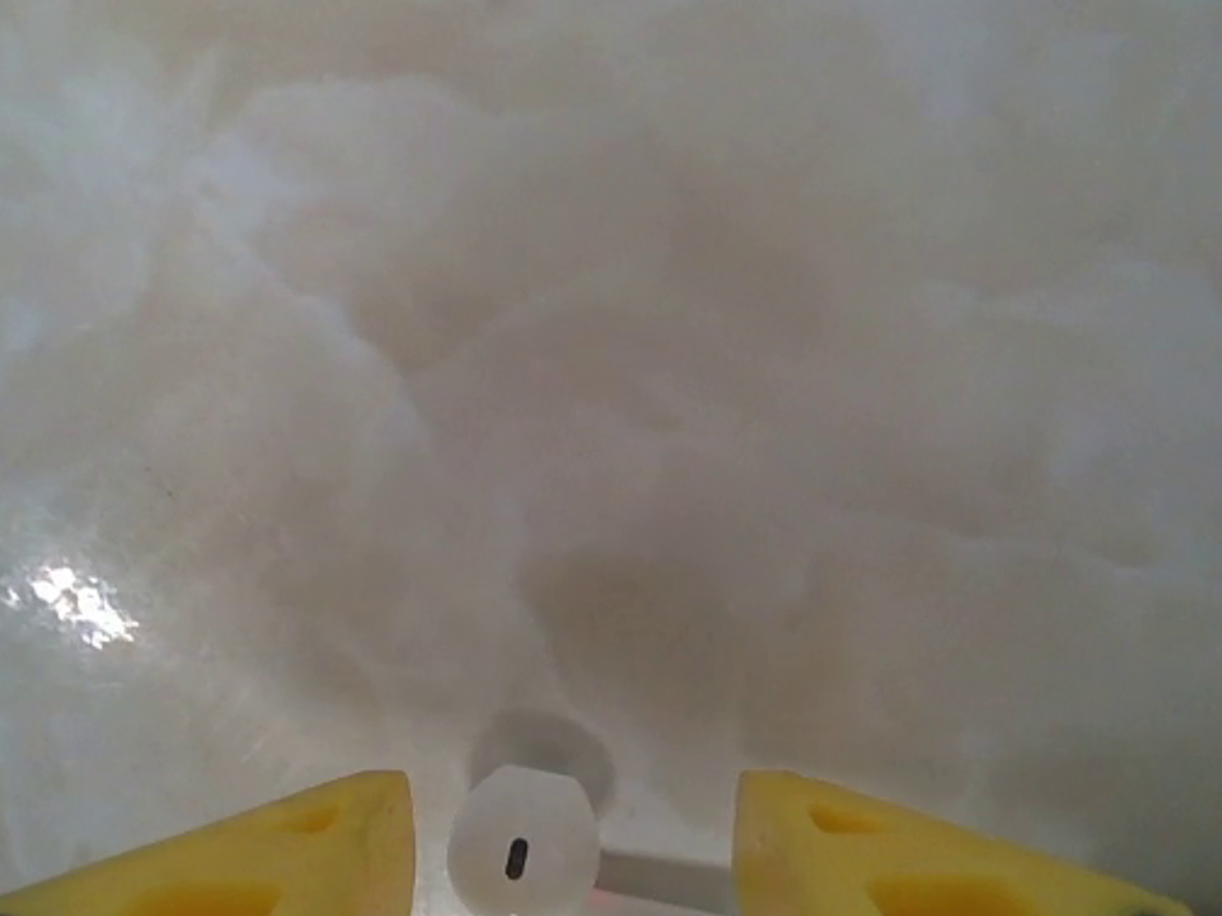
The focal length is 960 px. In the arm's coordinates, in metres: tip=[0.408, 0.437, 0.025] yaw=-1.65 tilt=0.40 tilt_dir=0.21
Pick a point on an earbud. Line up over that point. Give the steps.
Earbud: at (528, 849)
Spot straight below the gripper: (579, 802)
Gap right in the image ≈ -0.006 m
Gap up in the image ≈ -0.004 m
Image right, in the arm's axes = (cos(yaw), sin(yaw)) = (cos(-1.65), sin(-1.65)) = (-0.079, -0.997)
Image up, in the arm's axes = (-sin(yaw), cos(yaw)) = (0.997, -0.079)
Move = gap right · image right + gap up · image up = -0.006 · (-0.079, -0.997) + (-0.004) · (0.997, -0.079) = (-0.004, 0.006) m
New position = tip + move = (0.408, 0.437) + (-0.004, 0.006) = (0.404, 0.443) m
Length of the move = √((-0.004)² + 0.006²) = 0.007 m
Lined up before moving (within 0.02 m)? 0.007 < 0.02, so yes
